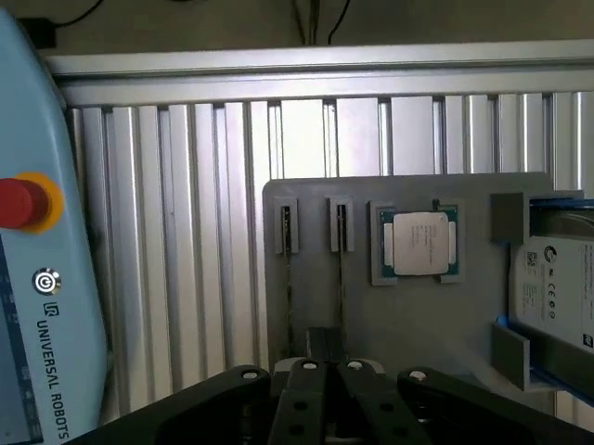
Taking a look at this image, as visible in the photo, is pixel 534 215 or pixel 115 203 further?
pixel 115 203

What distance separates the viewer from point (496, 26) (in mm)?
1071

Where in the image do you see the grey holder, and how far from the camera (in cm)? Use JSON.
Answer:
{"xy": [418, 324], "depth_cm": 26.1}

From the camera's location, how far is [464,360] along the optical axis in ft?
0.861

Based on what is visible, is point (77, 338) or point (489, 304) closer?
point (77, 338)

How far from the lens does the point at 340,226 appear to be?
23.6 centimetres

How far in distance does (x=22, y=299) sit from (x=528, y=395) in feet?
1.165

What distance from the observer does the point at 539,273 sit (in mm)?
224

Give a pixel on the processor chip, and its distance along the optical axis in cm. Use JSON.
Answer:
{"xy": [418, 243], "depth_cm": 24.6}

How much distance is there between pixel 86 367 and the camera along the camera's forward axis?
0.762ft

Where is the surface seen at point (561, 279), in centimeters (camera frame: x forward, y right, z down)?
(20.7, 15.1, 3.0)

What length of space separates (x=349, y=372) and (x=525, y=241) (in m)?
0.175

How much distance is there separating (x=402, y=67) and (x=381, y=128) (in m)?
0.048

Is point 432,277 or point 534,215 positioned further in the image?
point 432,277

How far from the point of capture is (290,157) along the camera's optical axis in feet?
0.868

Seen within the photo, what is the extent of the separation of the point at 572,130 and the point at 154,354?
35.2cm

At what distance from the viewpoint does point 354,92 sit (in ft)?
0.863

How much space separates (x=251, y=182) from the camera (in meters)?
0.267

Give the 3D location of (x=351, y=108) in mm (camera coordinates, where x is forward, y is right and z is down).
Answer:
(264, 40, -85)
